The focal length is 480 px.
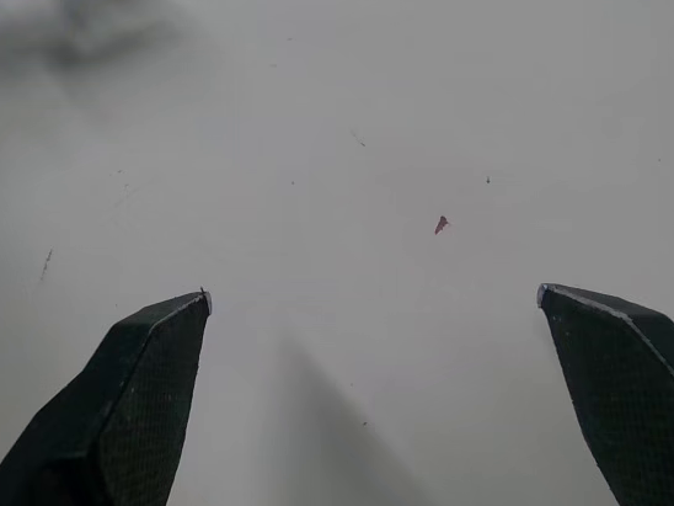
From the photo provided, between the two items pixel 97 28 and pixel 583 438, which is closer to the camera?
pixel 583 438

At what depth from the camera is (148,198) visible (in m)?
0.192

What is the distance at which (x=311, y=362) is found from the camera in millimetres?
140

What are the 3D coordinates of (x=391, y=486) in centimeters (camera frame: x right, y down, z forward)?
(1.4, 5.8, 11.7)

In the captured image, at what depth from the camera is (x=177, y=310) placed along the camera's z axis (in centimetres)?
8.6

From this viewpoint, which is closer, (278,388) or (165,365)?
(165,365)

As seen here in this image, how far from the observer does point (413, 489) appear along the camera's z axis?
115mm

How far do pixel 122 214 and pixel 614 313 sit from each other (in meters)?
0.175

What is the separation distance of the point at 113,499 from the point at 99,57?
0.864 feet

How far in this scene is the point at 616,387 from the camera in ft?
0.245

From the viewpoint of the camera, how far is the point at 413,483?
0.116 metres

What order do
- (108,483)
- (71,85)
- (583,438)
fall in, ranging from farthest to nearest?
(71,85) > (583,438) > (108,483)

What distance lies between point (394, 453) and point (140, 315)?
74 mm

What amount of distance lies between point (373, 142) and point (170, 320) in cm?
12.0

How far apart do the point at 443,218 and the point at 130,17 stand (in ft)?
0.742

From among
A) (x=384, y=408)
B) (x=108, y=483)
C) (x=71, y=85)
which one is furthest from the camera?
(x=71, y=85)

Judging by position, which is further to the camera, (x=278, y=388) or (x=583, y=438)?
(x=278, y=388)

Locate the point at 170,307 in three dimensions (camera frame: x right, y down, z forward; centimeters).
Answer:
(-3.1, 1.0, 8.9)

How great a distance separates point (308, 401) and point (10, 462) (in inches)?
3.34

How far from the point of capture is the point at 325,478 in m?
0.123

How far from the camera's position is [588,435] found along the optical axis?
84mm

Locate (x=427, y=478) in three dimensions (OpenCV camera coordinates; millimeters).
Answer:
(22, 55, 115)

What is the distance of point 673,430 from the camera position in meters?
0.062
